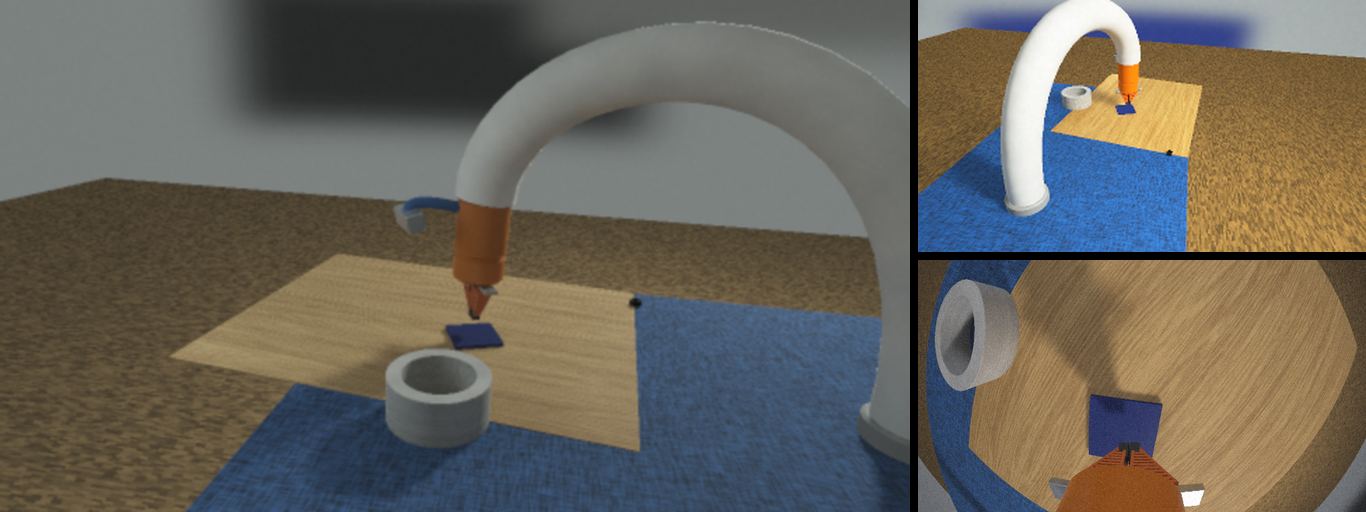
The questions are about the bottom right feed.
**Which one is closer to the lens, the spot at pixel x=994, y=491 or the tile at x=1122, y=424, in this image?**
tile at x=1122, y=424

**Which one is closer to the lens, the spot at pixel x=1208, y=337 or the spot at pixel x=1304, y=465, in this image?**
spot at pixel x=1208, y=337

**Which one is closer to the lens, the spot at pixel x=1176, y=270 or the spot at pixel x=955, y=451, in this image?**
spot at pixel x=1176, y=270

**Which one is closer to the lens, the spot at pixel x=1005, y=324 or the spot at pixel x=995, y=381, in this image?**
spot at pixel x=1005, y=324

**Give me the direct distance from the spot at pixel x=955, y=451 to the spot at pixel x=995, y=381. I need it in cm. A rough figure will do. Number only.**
24

